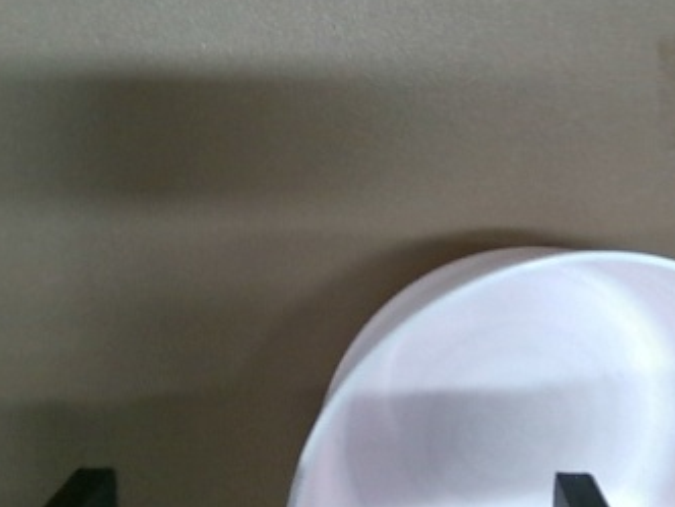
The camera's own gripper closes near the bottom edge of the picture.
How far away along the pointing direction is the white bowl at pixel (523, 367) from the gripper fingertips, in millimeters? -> The white bowl at pixel (523, 367): 36 mm.
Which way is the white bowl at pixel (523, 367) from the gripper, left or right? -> Right!
